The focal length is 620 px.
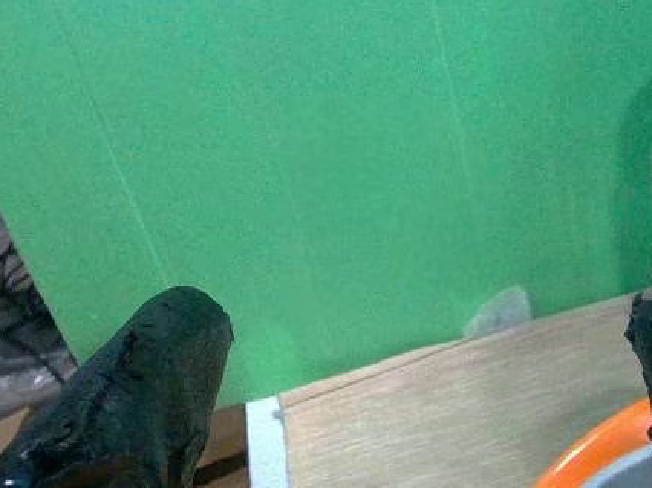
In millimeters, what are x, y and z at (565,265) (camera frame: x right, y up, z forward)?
(139, -13, 345)

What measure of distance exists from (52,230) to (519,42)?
261 millimetres

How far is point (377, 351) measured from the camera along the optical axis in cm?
36.9

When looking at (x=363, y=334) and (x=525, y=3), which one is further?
(x=363, y=334)

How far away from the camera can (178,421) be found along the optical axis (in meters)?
0.081

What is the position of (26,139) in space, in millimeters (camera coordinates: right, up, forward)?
(-148, 51, 322)

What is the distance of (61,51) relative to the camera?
30.5cm

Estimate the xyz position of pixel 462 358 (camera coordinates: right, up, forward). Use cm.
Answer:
(7.9, -6.7, 34.9)

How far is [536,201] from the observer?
1.085 ft

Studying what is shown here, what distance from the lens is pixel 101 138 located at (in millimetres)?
321

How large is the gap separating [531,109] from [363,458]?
19.9 cm

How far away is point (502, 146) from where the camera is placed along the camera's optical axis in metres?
0.320

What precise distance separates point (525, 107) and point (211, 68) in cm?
15.8

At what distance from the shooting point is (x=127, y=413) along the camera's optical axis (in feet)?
0.232

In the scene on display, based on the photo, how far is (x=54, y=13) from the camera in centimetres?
29.8

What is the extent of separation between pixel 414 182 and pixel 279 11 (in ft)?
0.354

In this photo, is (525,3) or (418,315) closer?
(525,3)

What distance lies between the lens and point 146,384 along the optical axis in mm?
76

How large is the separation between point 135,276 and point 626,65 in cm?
28.5

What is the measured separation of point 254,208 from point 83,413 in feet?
0.885
